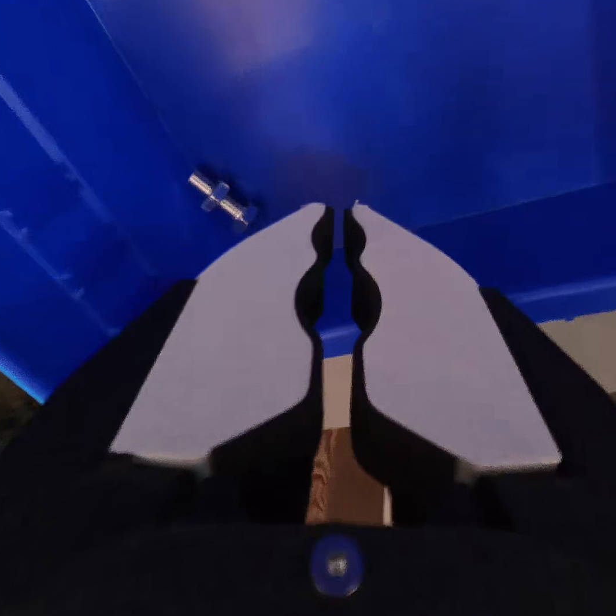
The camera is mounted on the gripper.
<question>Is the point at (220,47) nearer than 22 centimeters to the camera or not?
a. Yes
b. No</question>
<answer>a.</answer>
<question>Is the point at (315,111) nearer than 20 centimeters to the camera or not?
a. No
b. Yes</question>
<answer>b.</answer>
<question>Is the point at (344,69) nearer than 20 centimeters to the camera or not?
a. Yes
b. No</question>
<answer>a.</answer>
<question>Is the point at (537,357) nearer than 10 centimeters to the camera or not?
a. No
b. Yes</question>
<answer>b.</answer>
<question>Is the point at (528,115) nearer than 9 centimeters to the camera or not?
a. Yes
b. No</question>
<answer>b.</answer>
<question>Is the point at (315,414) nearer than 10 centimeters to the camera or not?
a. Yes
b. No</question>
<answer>a.</answer>
